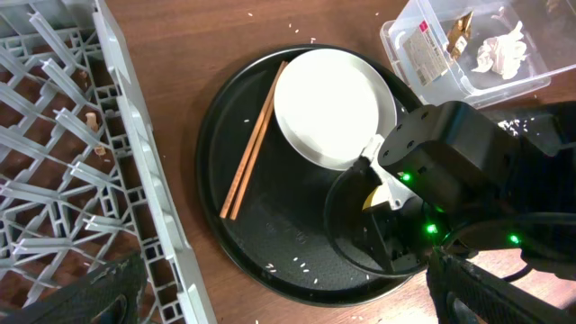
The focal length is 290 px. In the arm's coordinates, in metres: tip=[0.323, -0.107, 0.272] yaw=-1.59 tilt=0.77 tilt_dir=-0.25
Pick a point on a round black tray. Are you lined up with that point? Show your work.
Round black tray: at (274, 234)
Spot straight below the gripper: (239, 253)
Offset right in the image ≈ 0.045 m
Offset up in the image ≈ 0.024 m
Image right, in the arm's axes = (cos(yaw), sin(yaw)) = (cos(-1.59), sin(-1.59)) = (-0.019, -1.000)
Image up, in the arm's axes = (-sin(yaw), cos(yaw)) = (1.000, -0.019)
Move = offset right * image right + offset up * image up = 0.045 * (-0.019, -1.000) + 0.024 * (1.000, -0.019) = (0.023, -0.045) m
Target = tip + move = (0.323, -0.107) + (0.023, -0.045) = (0.346, -0.152) m
Length of the move = sqrt(0.023^2 + (-0.045)^2) = 0.051 m
Lined up (within 0.02 m)? 0.051 >= 0.02, so no
